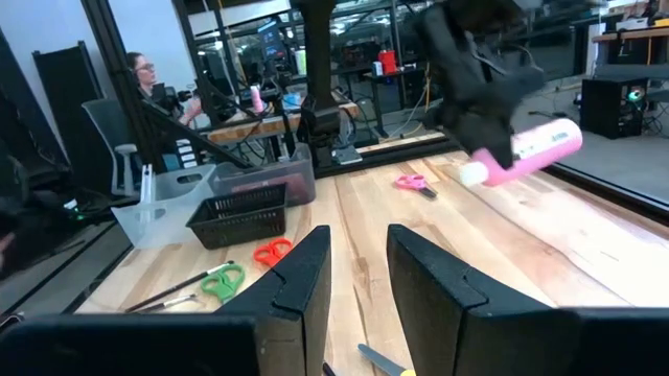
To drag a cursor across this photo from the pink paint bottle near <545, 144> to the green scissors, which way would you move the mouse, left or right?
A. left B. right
A.
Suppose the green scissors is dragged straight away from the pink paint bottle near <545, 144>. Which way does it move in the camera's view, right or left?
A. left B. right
A.
